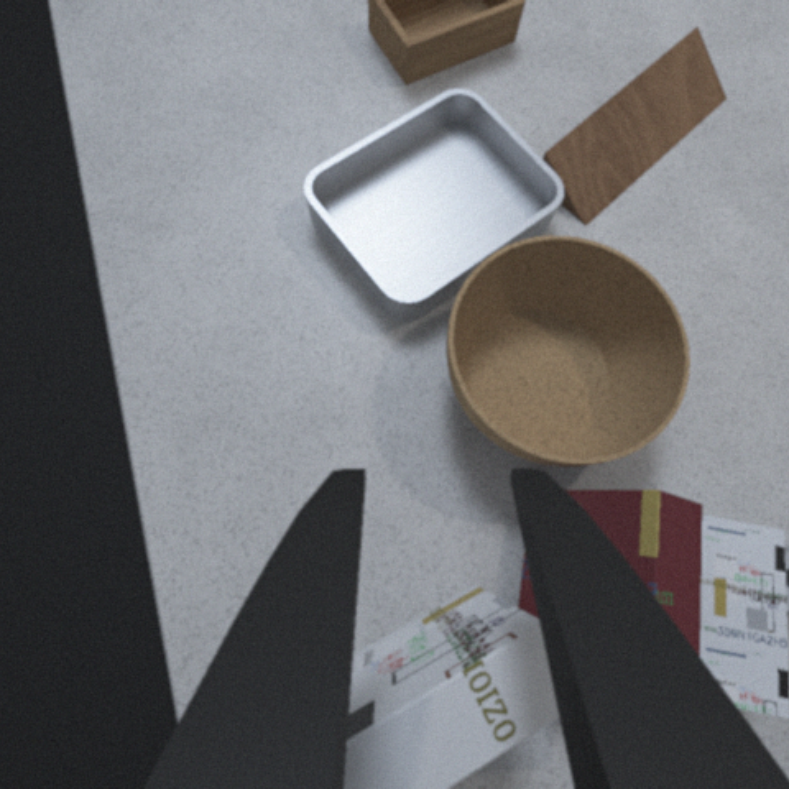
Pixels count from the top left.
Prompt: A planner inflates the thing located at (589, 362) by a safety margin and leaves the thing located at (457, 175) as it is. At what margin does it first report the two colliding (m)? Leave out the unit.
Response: 0.013

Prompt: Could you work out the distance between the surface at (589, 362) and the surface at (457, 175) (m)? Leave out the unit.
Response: 0.149

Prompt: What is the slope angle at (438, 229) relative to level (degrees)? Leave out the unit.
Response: 0

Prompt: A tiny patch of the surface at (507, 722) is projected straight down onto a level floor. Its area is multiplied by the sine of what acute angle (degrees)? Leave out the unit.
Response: 90

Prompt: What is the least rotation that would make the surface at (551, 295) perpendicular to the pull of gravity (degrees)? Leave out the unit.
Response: 59

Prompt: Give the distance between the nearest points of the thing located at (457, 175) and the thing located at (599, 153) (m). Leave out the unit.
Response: 0.006

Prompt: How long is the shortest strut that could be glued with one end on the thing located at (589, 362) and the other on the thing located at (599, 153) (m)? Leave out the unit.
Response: 0.059

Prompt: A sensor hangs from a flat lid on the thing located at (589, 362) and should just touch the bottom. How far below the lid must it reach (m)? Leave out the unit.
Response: 0.051

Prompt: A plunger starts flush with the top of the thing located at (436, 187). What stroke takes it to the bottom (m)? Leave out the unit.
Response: 0.022

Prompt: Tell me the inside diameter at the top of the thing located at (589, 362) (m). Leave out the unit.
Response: 0.115

